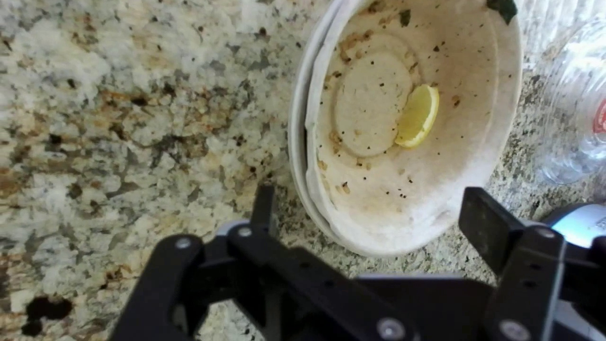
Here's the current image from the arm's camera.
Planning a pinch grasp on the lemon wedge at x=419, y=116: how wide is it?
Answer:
2.7 cm.
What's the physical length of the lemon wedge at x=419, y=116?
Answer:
5.5 cm.
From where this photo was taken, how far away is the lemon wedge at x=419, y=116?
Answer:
29.6 cm.
